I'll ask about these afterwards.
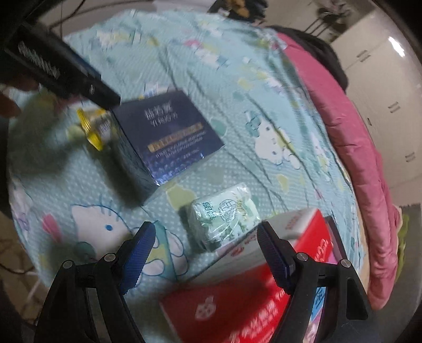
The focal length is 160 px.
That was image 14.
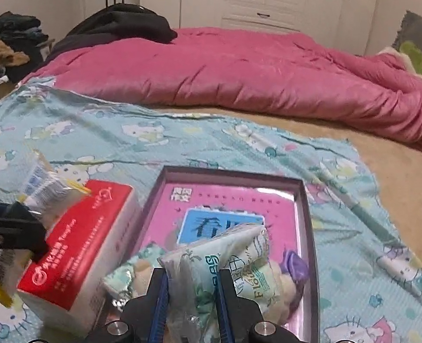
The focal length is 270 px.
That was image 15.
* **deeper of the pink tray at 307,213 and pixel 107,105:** pixel 107,105
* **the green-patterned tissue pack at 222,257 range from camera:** 122 millimeters
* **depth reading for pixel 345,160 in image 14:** 368 millimeters
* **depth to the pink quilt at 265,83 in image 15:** 666 millimeters
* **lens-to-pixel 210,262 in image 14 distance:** 164 millimeters
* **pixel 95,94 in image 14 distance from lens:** 89 millimeters
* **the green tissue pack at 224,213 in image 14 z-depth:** 161 millimeters
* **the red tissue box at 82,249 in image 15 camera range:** 240 millimeters
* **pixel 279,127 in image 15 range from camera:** 633 millimeters
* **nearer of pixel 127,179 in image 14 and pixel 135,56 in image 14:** pixel 127,179 in image 14
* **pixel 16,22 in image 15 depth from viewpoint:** 1427 millimeters
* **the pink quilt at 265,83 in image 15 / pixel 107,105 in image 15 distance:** 400 millimeters
